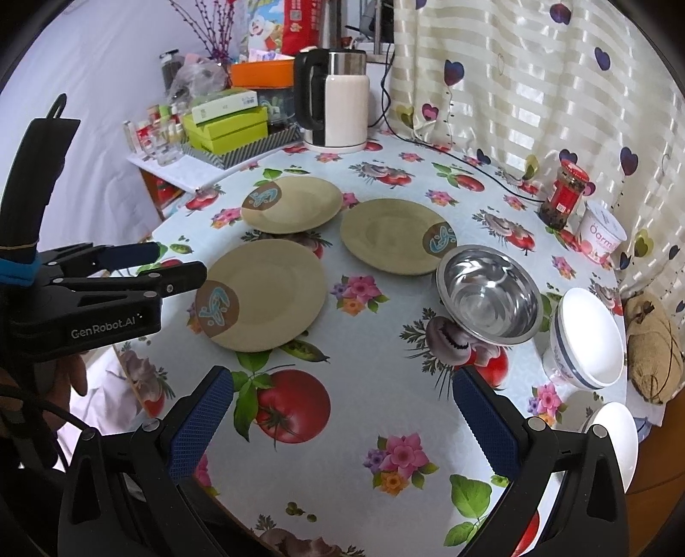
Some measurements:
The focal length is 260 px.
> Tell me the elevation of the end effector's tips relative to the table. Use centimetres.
10.1 centimetres.
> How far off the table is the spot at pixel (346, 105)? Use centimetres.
10.9 centimetres.
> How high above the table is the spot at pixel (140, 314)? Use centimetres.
14.5 centimetres.
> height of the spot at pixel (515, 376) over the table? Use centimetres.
0.0 centimetres.
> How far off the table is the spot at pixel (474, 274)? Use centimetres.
1.8 centimetres.
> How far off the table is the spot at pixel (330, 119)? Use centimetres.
8.0 centimetres.
